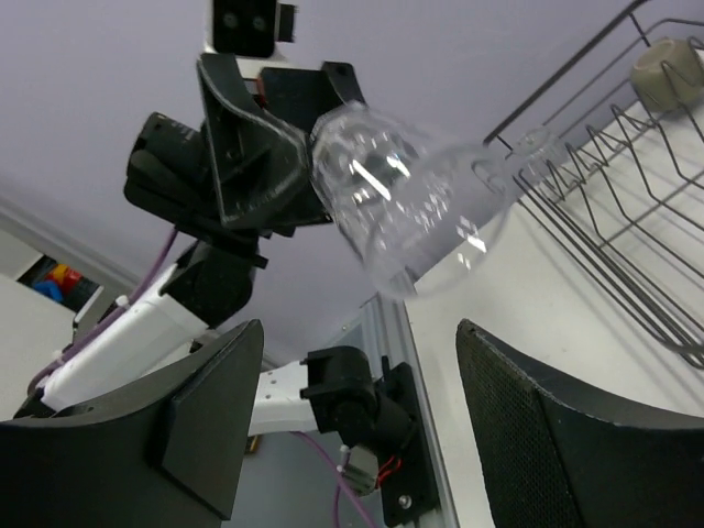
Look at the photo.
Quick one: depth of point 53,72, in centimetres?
54.1 cm
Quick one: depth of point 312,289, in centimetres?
75.1 cm
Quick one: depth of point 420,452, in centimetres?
47.4 cm
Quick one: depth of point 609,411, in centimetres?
6.9 cm
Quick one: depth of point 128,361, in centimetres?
38.7 cm
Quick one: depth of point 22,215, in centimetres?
63.5 cm
